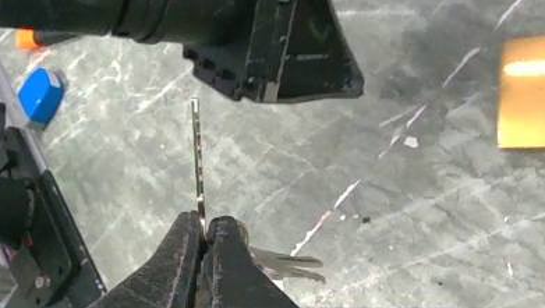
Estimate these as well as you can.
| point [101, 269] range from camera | 496 millimetres. |
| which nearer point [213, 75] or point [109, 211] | Point [213, 75]. |
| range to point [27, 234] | 547 millimetres. |
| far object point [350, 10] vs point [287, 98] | Point [350, 10]. |
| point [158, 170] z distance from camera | 476 millimetres. |
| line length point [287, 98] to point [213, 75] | 41 millimetres. |
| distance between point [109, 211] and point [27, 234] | 103 millimetres. |
